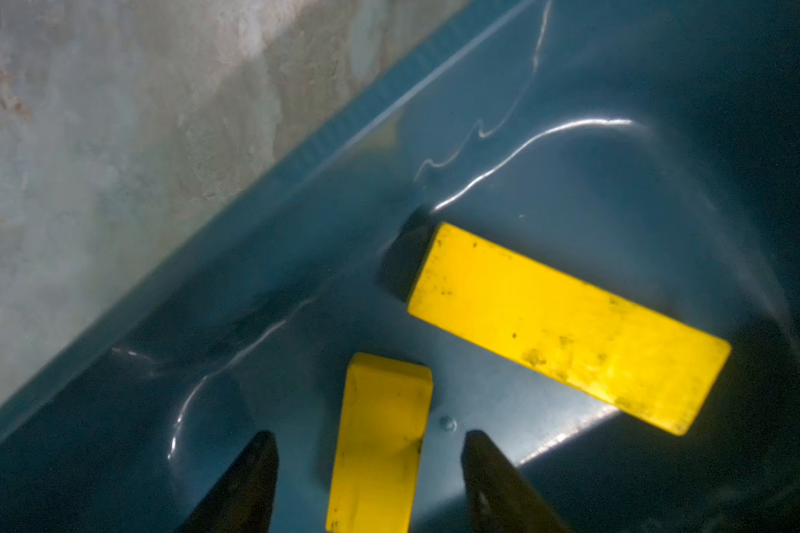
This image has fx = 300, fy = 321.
the teal bin at (620, 79) approach depth from fingertips (centimeters) ... 3.2
the short block at (379, 443) offset left or right of the jaws (centimeters; positive means right) ... +0.3
the teal bin at (620, 79) left/right of gripper ... right
wrist cam up-down from the tool axis to the teal bin at (620, 79) (centimeters; count down as positive) ... -9.4
